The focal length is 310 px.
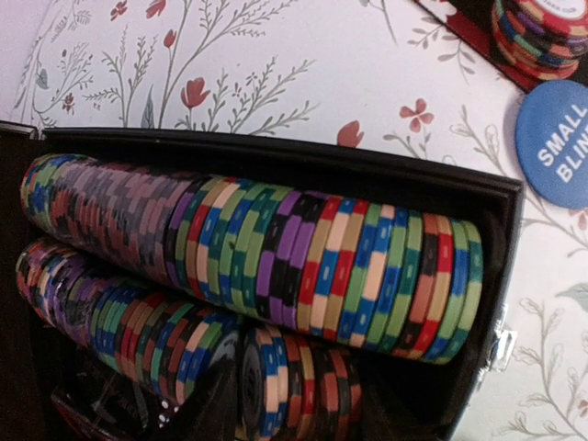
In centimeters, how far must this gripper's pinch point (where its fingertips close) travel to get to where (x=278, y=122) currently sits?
9.2

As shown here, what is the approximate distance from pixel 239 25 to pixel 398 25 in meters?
0.07

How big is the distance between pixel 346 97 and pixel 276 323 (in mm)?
83

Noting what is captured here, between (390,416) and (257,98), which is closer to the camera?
(390,416)

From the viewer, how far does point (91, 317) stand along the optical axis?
0.09 m

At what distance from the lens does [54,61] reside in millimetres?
177

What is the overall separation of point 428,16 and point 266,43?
0.227 feet

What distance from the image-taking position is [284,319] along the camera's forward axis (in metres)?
0.07

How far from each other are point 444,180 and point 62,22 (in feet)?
0.97

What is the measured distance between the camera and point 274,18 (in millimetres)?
120

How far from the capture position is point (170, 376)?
3.12 inches

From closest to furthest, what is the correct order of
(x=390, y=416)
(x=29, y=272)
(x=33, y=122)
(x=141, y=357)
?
1. (x=390, y=416)
2. (x=141, y=357)
3. (x=29, y=272)
4. (x=33, y=122)

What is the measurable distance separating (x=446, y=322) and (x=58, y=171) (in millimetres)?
143

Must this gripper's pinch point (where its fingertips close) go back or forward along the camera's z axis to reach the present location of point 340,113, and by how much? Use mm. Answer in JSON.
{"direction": "forward", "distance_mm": 18}

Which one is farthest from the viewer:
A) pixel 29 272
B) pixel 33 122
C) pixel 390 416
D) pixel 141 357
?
pixel 33 122

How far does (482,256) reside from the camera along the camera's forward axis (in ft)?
0.22

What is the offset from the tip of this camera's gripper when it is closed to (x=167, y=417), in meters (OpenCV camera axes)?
(-0.055, 0.037, 0.018)

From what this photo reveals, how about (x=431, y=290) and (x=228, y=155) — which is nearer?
(x=431, y=290)

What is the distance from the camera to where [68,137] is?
0.12 m

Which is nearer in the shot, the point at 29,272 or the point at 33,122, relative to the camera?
the point at 29,272

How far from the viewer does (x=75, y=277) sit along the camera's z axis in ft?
0.33

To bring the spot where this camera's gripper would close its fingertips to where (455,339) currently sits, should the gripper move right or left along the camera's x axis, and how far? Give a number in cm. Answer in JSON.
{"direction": "right", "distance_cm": 3.6}

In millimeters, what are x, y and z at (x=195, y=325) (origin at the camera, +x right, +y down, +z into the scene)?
(-28, 31, 84)

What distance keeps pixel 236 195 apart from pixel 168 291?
0.04 metres

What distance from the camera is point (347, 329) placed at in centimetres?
6.8

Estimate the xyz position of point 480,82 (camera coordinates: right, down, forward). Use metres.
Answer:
(0.071, -0.050, 0.095)

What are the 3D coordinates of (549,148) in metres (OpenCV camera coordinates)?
(0.092, -0.024, 0.084)
